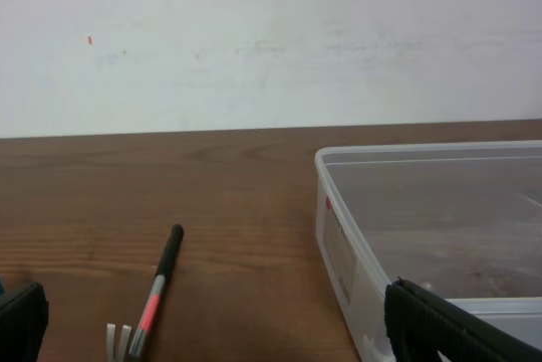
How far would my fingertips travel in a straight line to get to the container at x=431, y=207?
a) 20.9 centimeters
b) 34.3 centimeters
b)
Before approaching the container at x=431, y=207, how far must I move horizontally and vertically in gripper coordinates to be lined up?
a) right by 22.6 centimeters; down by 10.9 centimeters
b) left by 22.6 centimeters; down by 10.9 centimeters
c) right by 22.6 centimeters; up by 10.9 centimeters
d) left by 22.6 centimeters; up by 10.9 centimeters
a)
